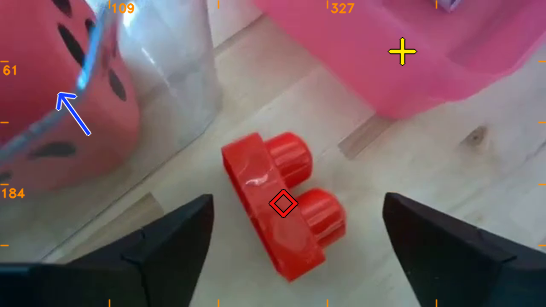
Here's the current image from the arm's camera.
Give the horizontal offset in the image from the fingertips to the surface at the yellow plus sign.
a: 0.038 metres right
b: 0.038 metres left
a
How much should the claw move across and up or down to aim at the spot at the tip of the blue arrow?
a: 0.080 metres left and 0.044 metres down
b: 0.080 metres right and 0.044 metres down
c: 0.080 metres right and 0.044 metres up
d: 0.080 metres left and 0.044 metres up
d
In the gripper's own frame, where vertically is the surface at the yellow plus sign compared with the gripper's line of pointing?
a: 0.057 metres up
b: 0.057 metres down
a
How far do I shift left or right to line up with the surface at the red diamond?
0.007 metres left
